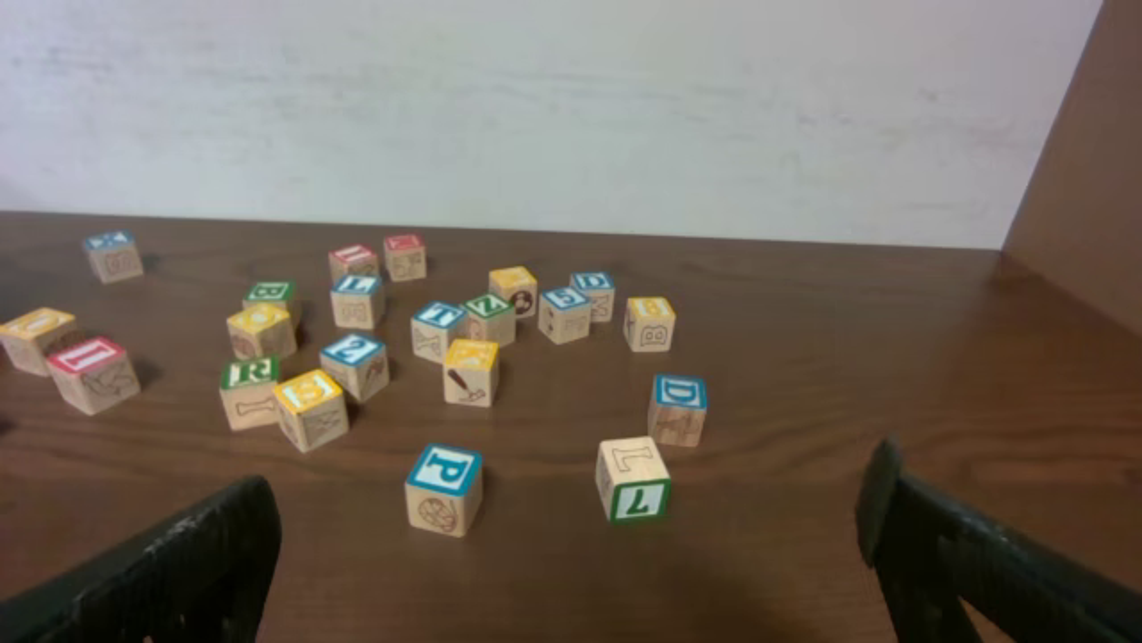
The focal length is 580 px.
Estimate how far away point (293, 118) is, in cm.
55.3
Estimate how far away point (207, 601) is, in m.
0.075
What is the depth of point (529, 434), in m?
0.352
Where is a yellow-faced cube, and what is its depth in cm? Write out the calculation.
Position in the image: (311, 395)
Opposite edges: (280, 424), (344, 392)
Apparent size = √((344 − 280)² + (424 − 392)²) = 72 px
Physical size ≈ 3.9 cm
Depth = focal length × physical size ÷ apparent size = 580 × 3.9 ÷ 72 = 31.4 cm
